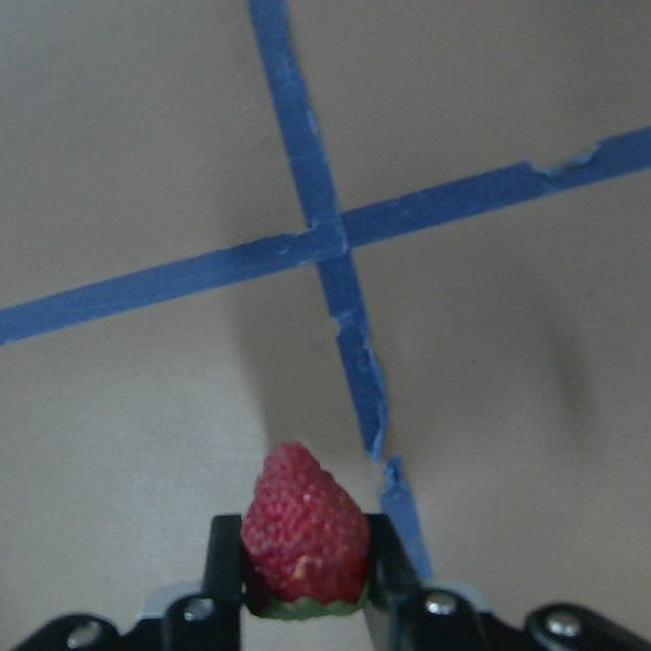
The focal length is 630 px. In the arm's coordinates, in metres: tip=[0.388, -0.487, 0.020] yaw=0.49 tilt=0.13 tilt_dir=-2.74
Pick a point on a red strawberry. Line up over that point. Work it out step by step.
Red strawberry: at (305, 537)
Going straight down, the gripper lands at: (300, 553)
Gap right in the picture: about 0.002 m
Gap up in the picture: about 0.015 m
Picture right, in the arm's axes = (cos(yaw), sin(yaw)) = (cos(0.49), sin(0.49)) = (0.882, 0.471)
Picture up, in the arm's axes = (-sin(yaw), cos(yaw)) = (-0.471, 0.882)
Move = gap right * picture right + gap up * picture up = 0.002 * (0.882, 0.471) + 0.015 * (-0.471, 0.882) = (-0.005, 0.014) m
Target = tip + move = (0.388, -0.487) + (-0.005, 0.014) = (0.383, -0.473) m
Distance to move = sqrt((-0.005)^2 + 0.014^2) = 0.015 m
Lined up already (within 0.02 m)? 0.015 < 0.02, so yes
